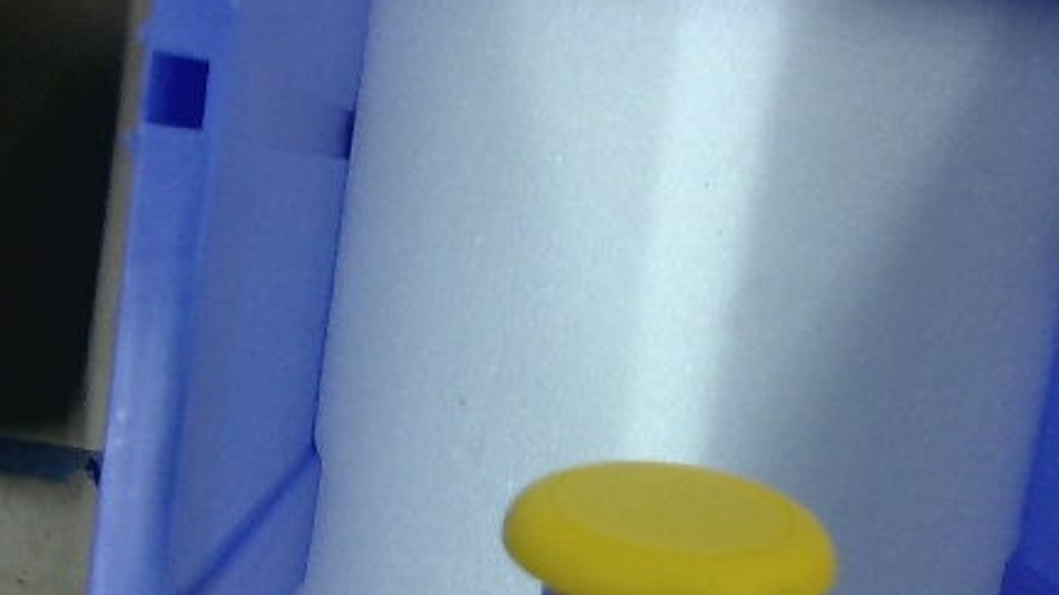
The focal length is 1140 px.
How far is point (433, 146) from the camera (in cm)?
27.1
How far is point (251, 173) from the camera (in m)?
0.185
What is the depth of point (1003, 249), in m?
0.273
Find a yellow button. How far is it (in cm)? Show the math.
Location: (669, 551)
Endpoints: (503, 542), (835, 563)
Span in the image = sqrt((835 - 503)**2 + (563 - 542)**2) = 333 px
Real span ~ 4.2 cm
Depth = focal length * real span / span in the image = 1140 * 4.2 / 333 = 14.4 cm
